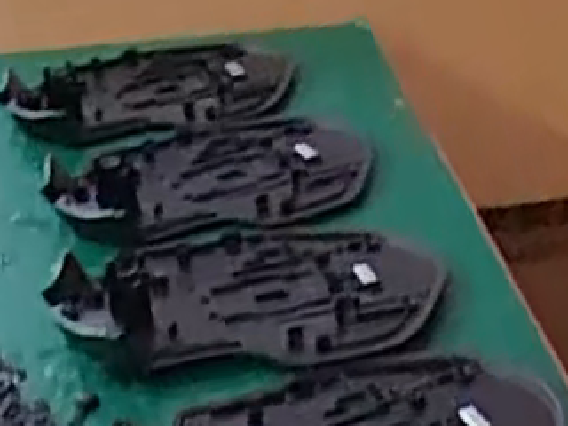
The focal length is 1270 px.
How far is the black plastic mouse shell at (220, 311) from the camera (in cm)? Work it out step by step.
Edge pixels: (45, 301), (445, 289)
True span ≈ 12.1 cm
Span in the image = √((445 - 45)² + (301 - 289)²) = 400 px
Distance from the camera = focal length · true span / span in the image = 1270 · 12.1 / 400 = 38.4 cm
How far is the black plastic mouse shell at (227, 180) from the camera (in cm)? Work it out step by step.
Edge pixels: (45, 199), (374, 157)
True span ≈ 11.7 cm
Span in the image = √((374 - 45)² + (199 - 157)²) = 332 px
Distance from the camera = focal length · true span / span in the image = 1270 · 11.7 / 332 = 44.8 cm
